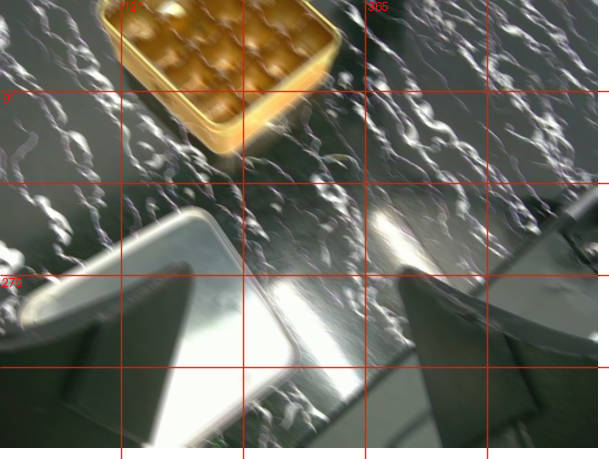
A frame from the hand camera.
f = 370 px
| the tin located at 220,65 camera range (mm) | 393 |
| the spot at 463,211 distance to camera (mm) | 425 |
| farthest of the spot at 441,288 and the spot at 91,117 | spot at 91,117 |
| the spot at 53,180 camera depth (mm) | 350 |
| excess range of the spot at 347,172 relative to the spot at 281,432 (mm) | 83 |
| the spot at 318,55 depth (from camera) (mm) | 375 |
